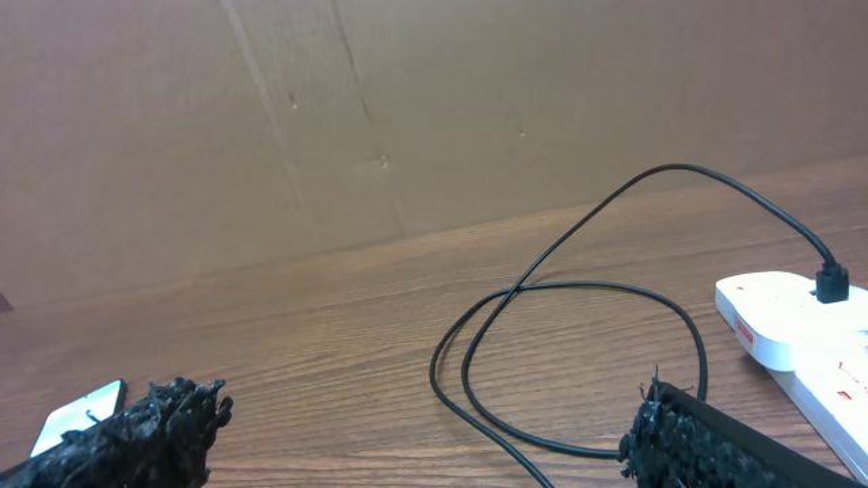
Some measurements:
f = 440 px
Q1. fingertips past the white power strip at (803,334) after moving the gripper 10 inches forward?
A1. Yes.

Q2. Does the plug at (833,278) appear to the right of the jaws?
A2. Yes.

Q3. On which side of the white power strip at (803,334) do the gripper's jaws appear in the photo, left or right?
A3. left

